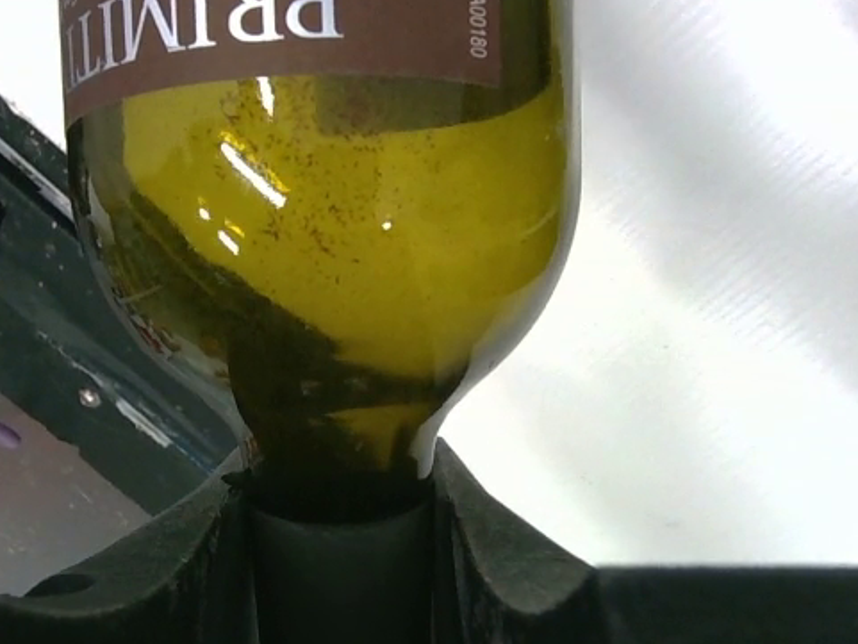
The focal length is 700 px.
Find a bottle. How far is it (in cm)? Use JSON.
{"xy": [321, 115], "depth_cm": 7.8}
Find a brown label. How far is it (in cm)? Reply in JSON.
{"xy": [202, 2], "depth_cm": 7.7}
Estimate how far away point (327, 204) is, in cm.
8.2
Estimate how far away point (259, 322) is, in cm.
8.8
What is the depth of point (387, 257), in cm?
8.5
